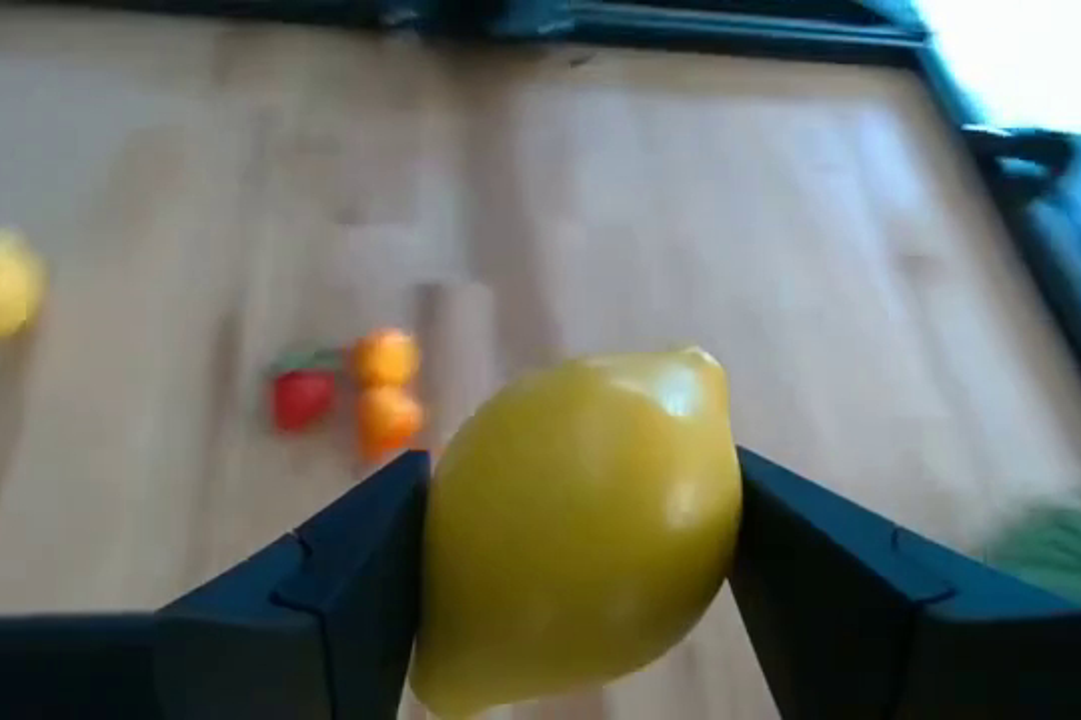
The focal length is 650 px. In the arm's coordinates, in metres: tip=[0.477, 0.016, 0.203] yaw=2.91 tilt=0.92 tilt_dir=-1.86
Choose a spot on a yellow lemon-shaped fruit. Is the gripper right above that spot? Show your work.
Yellow lemon-shaped fruit: at (577, 525)
Spot straight below the gripper: (581, 468)
Gap right in the picture ≈ -0.005 m
Gap up in the picture ≈ -0.018 m
Picture right, in the arm's axes = (cos(yaw), sin(yaw)) = (cos(2.91), sin(2.91)) = (-0.973, 0.230)
Picture up, in the arm's axes = (-sin(yaw), cos(yaw)) = (-0.230, -0.973)
Move = gap right · picture right + gap up · picture up = -0.005 · (-0.973, 0.230) + (-0.018) · (-0.230, -0.973) = (0.009, 0.016) m
Target = tip + move = (0.477, 0.016) + (0.009, 0.016) = (0.486, 0.032) m
Length of the move = √(0.009² + 0.016²) = 0.018 m
Lined up (within 0.02 m)? 0.018 < 0.02, so yes
